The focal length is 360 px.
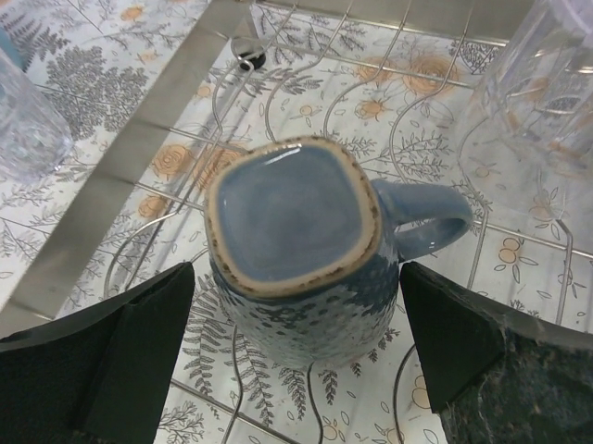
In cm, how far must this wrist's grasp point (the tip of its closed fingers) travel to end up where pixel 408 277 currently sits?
4.4

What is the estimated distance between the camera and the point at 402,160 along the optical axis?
247 millimetres

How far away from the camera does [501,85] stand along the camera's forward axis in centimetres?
14.7

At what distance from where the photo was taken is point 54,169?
28.4cm

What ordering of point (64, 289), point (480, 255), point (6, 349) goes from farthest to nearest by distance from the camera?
point (480, 255) > point (64, 289) > point (6, 349)

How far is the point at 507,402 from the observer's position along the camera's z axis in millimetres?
75

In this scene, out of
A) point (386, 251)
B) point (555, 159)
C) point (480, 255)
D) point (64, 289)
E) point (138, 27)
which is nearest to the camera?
point (386, 251)

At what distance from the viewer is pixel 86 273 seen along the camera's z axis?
24.4cm

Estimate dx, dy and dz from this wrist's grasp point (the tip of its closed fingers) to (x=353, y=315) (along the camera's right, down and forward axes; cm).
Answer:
(1.7, 0.9, -3.8)

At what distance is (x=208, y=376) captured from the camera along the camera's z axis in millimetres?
208

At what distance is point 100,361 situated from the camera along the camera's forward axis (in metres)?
0.080

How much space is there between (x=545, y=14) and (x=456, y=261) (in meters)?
0.134

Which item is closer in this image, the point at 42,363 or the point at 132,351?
the point at 42,363

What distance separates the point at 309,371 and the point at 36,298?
0.142 meters

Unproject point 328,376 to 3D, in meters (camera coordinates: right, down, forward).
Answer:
(0.016, 0.083, 0.200)

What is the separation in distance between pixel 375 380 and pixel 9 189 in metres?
0.305

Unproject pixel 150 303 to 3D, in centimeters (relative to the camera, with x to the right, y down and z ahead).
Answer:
(-4.4, 2.3, 10.6)

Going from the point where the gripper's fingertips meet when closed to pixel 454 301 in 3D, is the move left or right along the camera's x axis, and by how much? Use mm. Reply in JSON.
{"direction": "right", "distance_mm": 44}

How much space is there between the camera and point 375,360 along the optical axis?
0.200m

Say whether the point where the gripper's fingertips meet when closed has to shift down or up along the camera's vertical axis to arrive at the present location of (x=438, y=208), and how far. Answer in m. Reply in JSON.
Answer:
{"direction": "up", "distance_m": 0.024}

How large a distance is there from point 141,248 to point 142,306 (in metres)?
0.159

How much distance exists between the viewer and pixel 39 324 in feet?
0.573

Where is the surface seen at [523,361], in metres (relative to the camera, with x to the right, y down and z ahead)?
(0.043, 0.026, 0.069)

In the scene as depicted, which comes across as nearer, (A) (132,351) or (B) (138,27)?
(A) (132,351)

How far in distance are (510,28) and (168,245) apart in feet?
0.831

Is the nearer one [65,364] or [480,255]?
[65,364]

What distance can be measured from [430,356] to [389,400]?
8.8 cm
